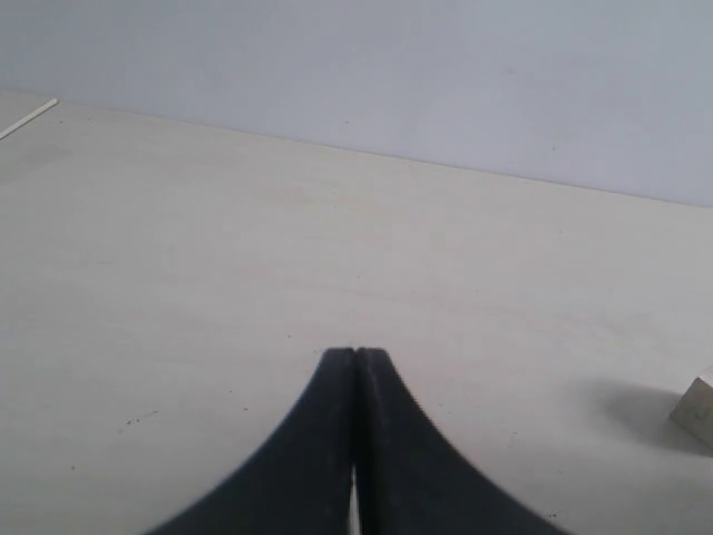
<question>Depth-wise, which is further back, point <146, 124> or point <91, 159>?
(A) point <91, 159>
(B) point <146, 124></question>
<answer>B</answer>
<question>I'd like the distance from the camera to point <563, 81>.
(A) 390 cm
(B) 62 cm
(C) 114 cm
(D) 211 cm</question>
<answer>B</answer>
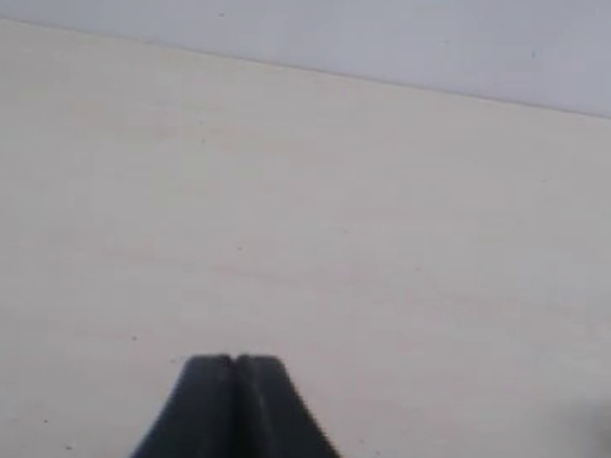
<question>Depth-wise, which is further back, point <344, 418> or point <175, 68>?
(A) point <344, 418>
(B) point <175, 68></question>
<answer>B</answer>
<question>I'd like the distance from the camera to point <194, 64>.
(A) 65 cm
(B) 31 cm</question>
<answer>A</answer>
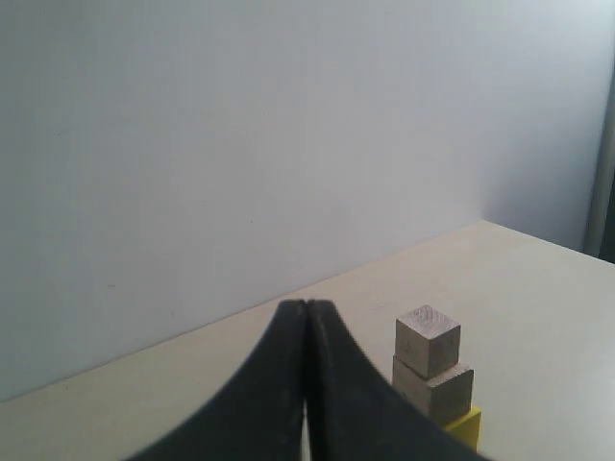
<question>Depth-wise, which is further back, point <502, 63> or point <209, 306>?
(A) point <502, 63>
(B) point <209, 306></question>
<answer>A</answer>
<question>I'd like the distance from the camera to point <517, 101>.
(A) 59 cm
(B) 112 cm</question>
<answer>B</answer>
